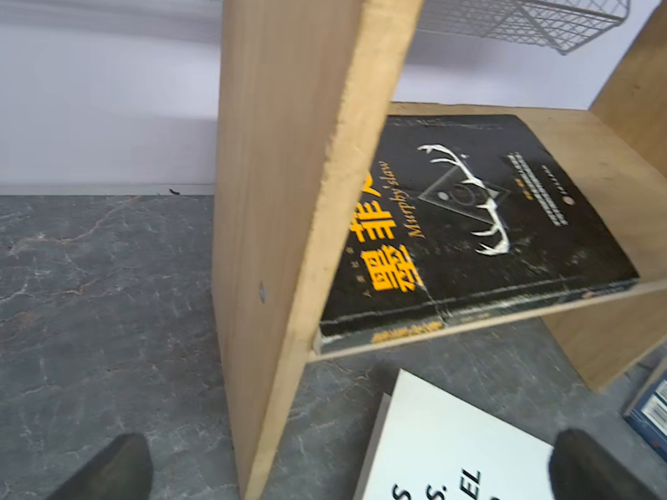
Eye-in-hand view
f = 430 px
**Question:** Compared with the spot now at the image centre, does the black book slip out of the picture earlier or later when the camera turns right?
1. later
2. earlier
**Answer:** 1.

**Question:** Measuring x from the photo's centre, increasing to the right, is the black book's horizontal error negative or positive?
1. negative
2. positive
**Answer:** 2.

